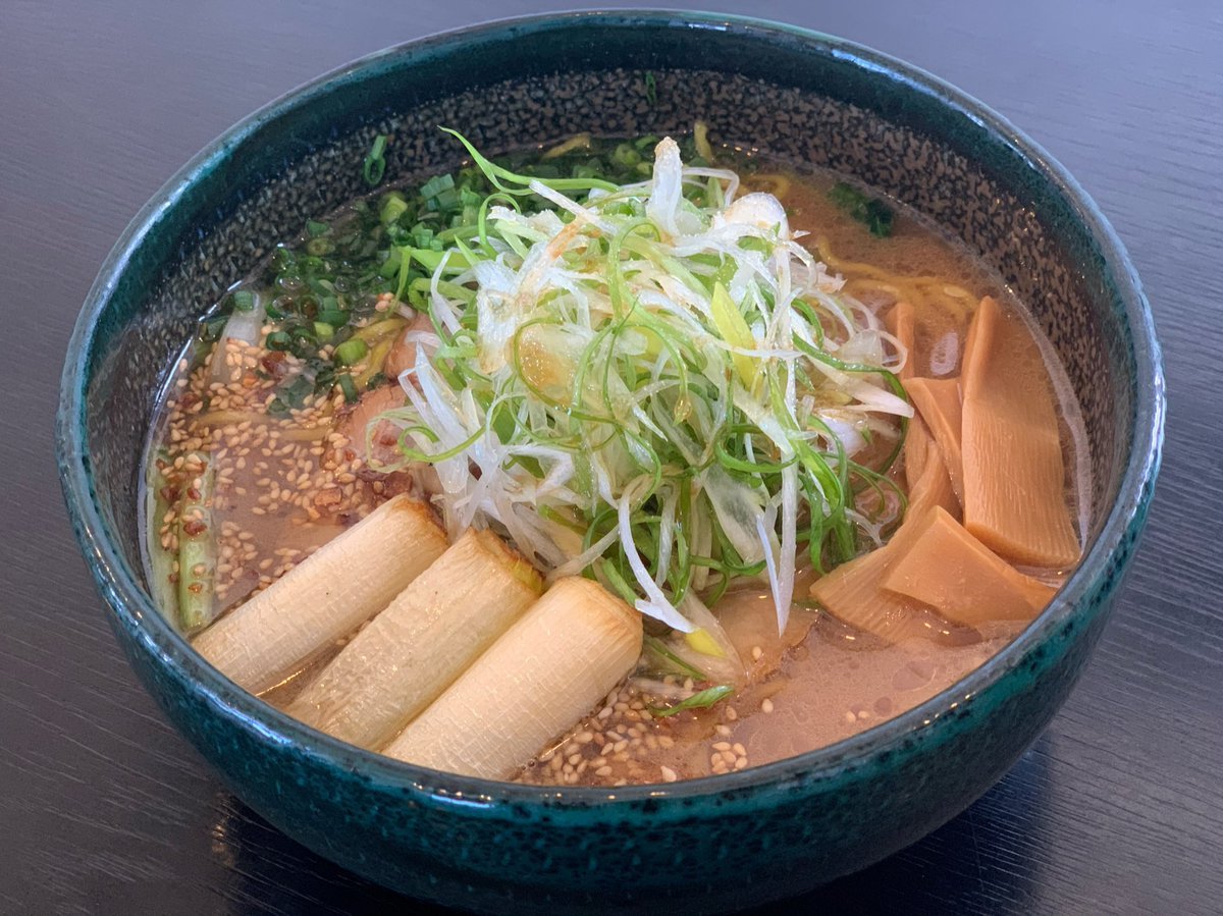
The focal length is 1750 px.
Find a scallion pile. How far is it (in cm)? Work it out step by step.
Position in the image: (646, 384)
Edges: (381, 215), (895, 520)
Apparent size = √((895 - 381)² + (520 - 215)²) = 598 px
Actual size ≈ 10.9 cm
Depth = focal length · actual size / apparent size = 1750 · 10.9 / 598 = 31.9 cm
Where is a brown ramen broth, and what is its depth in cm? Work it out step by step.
Position in the image: (843, 633)
Edges: (153, 456), (1077, 515)
Apparent size = √((1077 - 153)² + (515 - 456)²) = 926 px
Actual size ≈ 17.8 cm
Depth = focal length · actual size / apparent size = 1750 · 17.8 / 926 = 33.6 cm
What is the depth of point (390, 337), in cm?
37.1
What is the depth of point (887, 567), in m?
0.312
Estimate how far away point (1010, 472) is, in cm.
32.4
